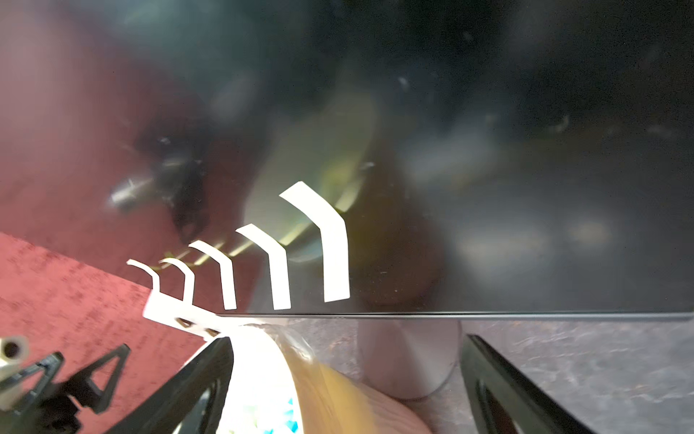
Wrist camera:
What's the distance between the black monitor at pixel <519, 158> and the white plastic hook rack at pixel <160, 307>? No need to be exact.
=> 74 cm
